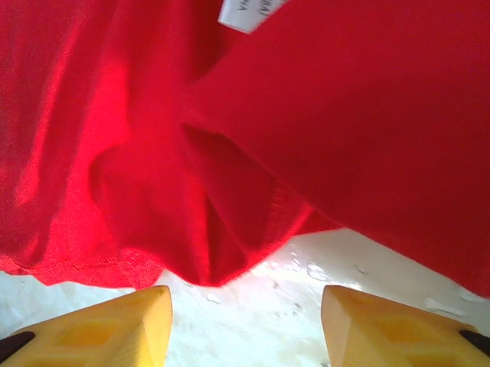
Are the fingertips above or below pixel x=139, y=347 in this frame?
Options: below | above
above
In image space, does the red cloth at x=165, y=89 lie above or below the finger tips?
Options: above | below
above
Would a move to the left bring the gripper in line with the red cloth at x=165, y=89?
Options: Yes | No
Yes
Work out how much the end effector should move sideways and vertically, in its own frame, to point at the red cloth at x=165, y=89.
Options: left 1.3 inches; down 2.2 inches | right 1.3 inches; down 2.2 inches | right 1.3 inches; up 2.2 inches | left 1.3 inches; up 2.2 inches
left 1.3 inches; up 2.2 inches
